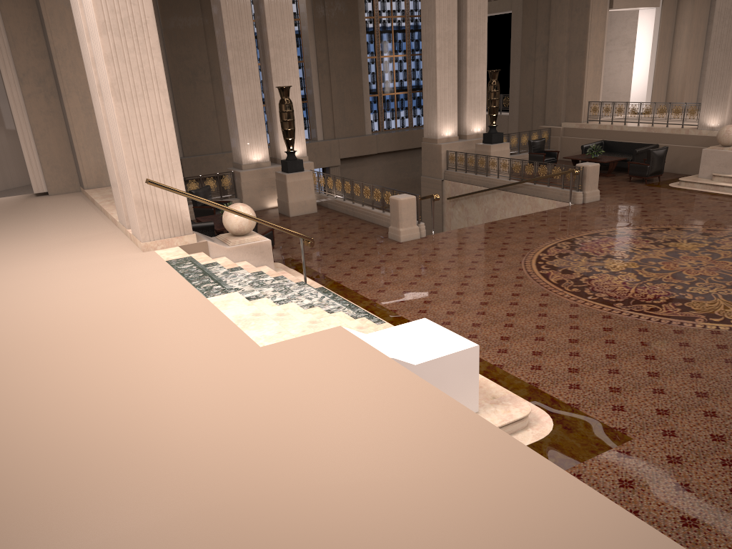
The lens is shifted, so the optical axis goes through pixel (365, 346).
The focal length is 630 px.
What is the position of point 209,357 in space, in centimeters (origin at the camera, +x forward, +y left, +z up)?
(518, 129, -9)

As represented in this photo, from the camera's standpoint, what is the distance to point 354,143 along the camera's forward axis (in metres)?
23.5

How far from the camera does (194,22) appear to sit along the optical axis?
19.8 meters

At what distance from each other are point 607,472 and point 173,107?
19.4 metres

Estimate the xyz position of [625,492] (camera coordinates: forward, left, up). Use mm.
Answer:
(4789, -1976, -1105)

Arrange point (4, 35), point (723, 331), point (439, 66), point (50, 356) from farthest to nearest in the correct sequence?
point (439, 66) → point (4, 35) → point (723, 331) → point (50, 356)

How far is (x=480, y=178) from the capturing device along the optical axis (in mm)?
16591

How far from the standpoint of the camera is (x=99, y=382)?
16.0 ft

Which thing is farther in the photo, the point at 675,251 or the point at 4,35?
the point at 4,35

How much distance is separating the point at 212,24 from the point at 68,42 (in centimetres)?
914

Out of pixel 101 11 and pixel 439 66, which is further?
pixel 439 66

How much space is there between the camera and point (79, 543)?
10.4 ft

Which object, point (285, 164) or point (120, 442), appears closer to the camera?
point (120, 442)

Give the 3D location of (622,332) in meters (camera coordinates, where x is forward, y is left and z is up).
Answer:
(7.48, -3.04, 0.17)

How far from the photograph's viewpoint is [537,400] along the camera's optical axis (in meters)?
6.14

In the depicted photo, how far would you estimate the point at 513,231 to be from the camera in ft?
39.9

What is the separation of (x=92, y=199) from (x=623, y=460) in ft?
35.6

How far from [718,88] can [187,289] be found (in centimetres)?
1459

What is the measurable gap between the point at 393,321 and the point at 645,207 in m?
7.89

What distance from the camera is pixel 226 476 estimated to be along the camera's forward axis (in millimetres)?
3627

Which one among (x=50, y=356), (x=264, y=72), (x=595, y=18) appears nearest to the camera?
(x=50, y=356)

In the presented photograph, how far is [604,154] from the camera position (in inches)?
696

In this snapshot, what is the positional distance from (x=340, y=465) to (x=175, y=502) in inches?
36.8
